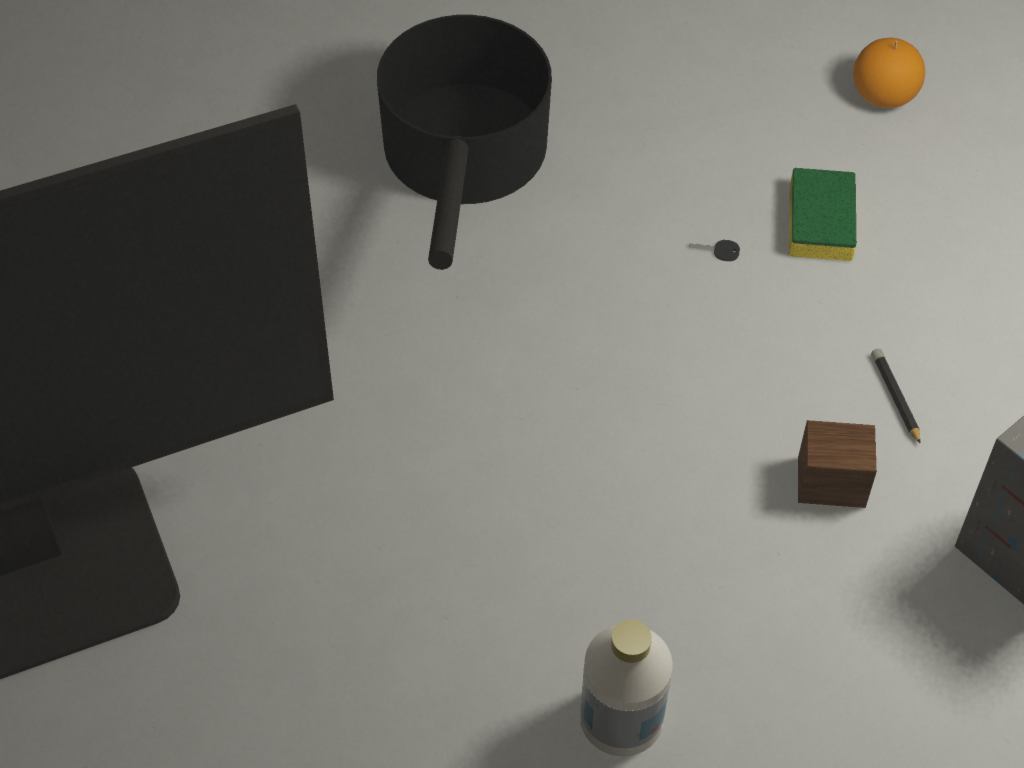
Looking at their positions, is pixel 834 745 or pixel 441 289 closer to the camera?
pixel 834 745

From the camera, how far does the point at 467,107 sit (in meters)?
1.91

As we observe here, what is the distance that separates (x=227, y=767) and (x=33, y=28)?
0.89 m

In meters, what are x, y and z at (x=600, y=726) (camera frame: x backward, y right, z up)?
(-1.469, 0.070, -0.269)

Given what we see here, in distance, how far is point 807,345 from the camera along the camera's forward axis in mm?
1743

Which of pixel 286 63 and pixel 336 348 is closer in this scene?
pixel 336 348

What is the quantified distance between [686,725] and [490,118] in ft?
2.27

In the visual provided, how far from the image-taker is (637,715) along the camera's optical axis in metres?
1.44

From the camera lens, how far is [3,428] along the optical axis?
141.6 cm

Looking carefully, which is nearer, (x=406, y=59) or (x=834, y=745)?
(x=834, y=745)

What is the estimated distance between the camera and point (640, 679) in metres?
1.42

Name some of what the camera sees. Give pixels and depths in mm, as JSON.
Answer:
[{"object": "sponge", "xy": [822, 214], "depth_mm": 1803}, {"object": "pot", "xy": [463, 99], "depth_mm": 1920}]

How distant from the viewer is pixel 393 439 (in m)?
1.68

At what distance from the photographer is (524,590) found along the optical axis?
1587 mm

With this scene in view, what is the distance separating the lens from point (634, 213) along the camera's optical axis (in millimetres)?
1837

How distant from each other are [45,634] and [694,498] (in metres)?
0.56

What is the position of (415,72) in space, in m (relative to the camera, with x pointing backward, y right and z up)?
(-1.895, -0.098, 0.316)

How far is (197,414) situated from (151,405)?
4.6 cm
